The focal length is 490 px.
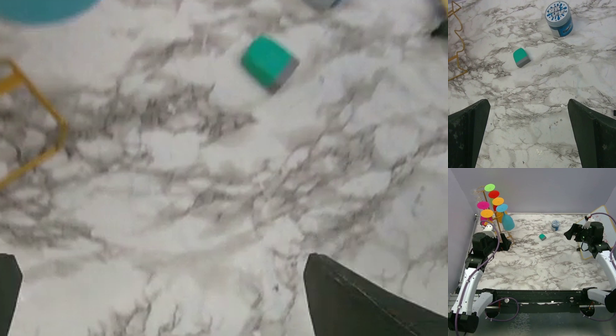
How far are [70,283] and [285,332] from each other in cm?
19.6

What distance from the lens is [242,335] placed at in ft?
1.366

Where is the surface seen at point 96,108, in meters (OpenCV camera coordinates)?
(-0.117, -0.054, 0.439)

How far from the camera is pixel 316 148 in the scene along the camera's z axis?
52.1 cm

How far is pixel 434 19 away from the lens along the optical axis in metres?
0.678

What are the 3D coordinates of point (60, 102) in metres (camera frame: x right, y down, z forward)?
(-0.146, -0.059, 0.427)

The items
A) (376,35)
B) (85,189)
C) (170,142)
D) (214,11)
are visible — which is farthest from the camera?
(376,35)

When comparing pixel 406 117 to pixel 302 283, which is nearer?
pixel 302 283

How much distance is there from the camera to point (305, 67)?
0.556 meters

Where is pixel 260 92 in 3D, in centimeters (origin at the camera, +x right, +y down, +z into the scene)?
(3.7, -7.9, 51.9)

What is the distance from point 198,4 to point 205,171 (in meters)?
0.190

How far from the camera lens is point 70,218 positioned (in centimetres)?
39.3

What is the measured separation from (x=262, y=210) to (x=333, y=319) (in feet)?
1.135

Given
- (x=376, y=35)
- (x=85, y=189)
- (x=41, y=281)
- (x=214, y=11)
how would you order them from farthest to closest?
1. (x=376, y=35)
2. (x=214, y=11)
3. (x=85, y=189)
4. (x=41, y=281)

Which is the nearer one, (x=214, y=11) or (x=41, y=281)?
(x=41, y=281)

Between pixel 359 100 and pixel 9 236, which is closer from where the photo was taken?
pixel 9 236

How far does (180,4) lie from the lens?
51.9 cm

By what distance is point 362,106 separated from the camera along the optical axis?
56.9 centimetres

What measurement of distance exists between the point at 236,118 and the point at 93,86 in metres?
0.144

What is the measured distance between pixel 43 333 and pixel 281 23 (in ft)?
1.350

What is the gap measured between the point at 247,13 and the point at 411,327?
502mm

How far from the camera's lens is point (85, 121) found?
0.430m

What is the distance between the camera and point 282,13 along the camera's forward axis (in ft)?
1.877
